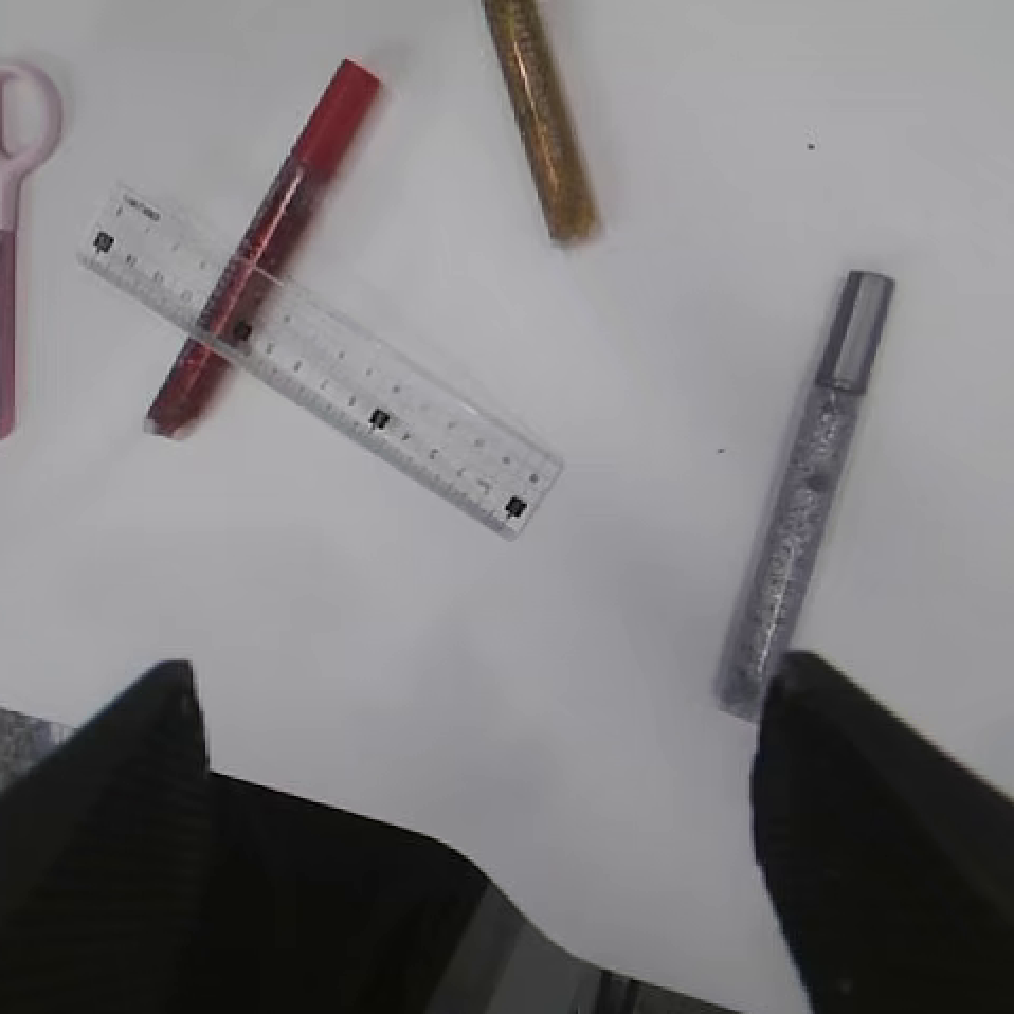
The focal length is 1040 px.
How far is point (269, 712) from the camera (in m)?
0.34
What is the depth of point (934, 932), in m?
0.08
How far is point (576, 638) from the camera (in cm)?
31.7
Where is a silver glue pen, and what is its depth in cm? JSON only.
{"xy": [773, 593], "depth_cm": 29.1}
